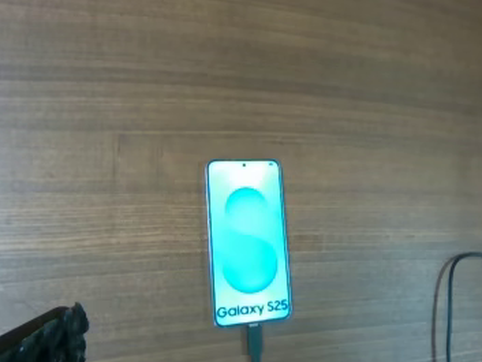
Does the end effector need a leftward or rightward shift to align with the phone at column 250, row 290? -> left
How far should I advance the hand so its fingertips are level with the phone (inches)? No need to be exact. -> 9
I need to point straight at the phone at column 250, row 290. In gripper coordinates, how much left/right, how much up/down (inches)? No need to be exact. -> left: 2 / down: 7
